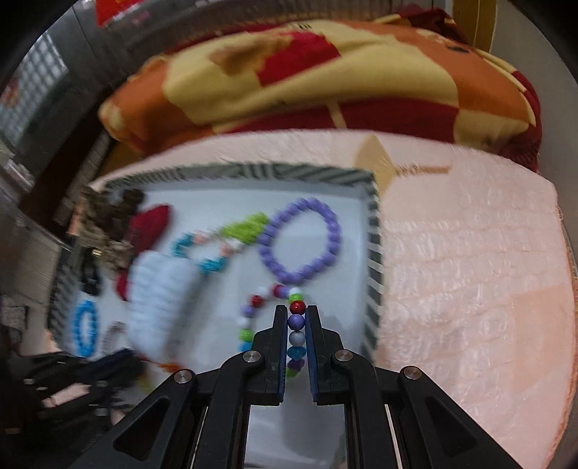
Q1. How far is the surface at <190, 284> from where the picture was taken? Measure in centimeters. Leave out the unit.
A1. 14.2

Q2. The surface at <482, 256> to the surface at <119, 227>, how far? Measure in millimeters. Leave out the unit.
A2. 378

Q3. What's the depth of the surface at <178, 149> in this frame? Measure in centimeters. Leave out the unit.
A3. 20.9

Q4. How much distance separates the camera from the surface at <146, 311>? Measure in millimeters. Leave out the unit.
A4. 127

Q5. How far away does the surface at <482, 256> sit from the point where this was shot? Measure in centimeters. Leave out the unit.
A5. 15.1

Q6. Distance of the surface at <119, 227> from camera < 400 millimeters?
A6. yes

